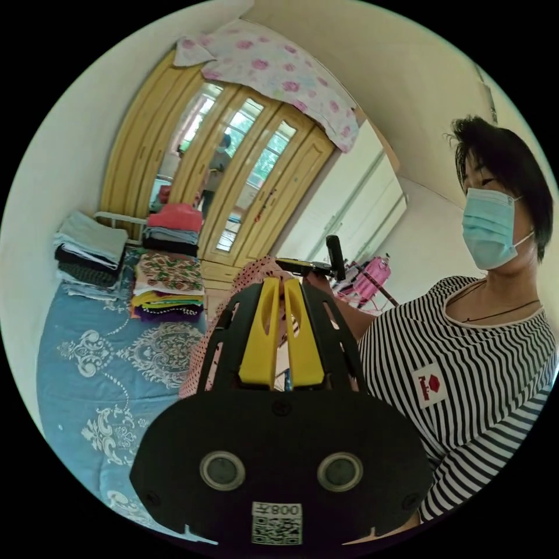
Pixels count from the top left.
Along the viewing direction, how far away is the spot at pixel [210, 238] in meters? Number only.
1.75
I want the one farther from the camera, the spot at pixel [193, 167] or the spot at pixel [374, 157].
spot at pixel [374, 157]
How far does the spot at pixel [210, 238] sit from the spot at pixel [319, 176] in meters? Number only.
1.50
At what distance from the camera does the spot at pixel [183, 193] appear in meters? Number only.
1.21
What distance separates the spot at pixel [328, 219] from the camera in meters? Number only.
2.17
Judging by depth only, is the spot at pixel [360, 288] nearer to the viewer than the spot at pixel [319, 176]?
no
